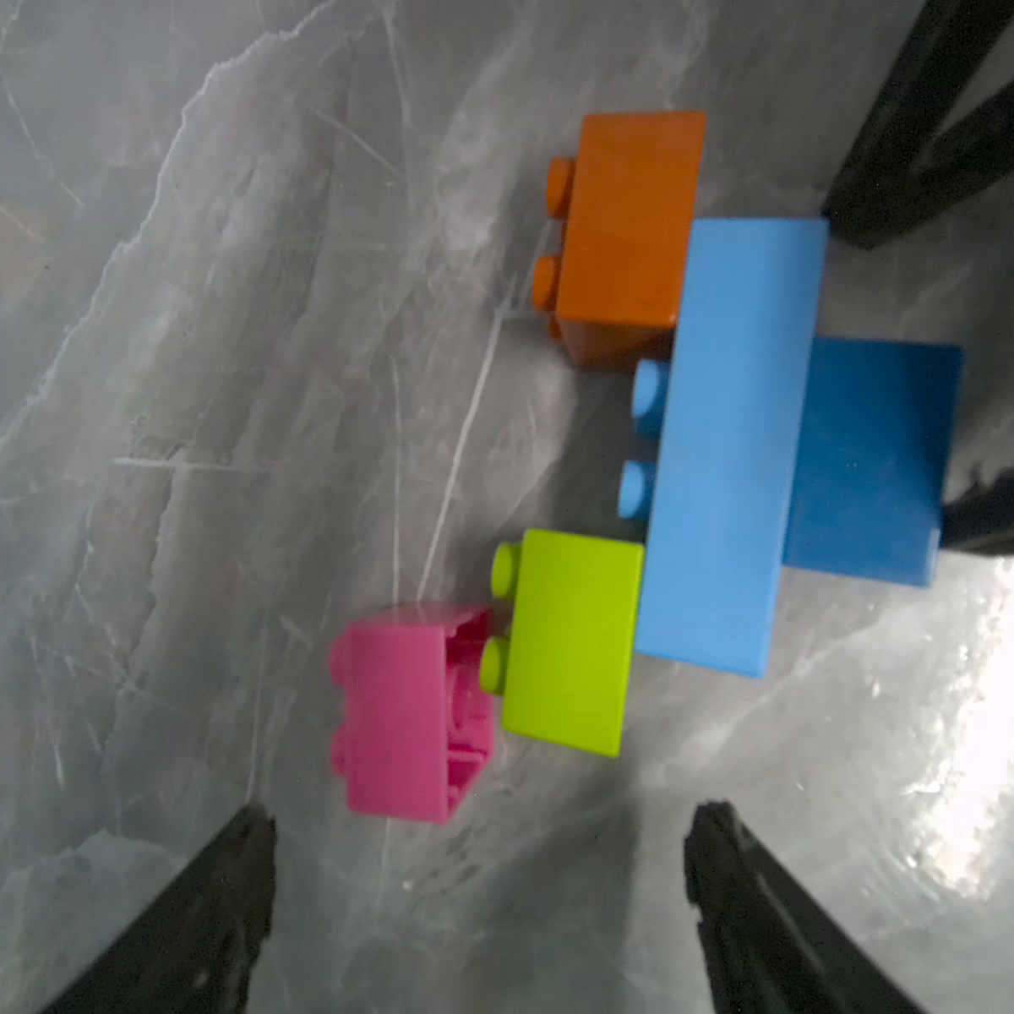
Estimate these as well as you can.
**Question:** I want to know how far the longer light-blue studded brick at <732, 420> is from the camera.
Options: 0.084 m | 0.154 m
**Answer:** 0.084 m

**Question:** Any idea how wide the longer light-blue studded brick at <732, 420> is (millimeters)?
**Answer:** 19 mm

